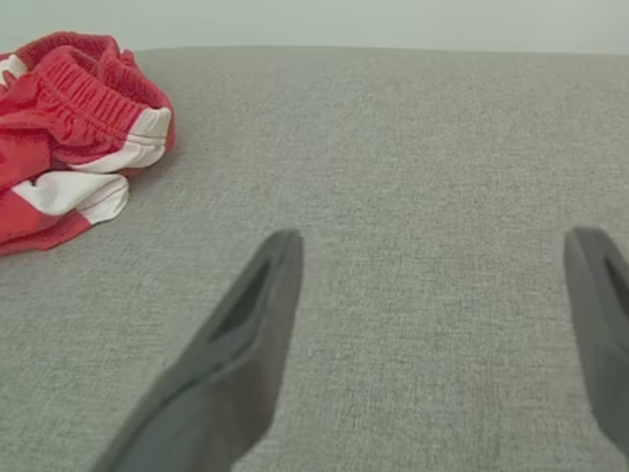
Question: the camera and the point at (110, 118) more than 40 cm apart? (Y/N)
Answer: N

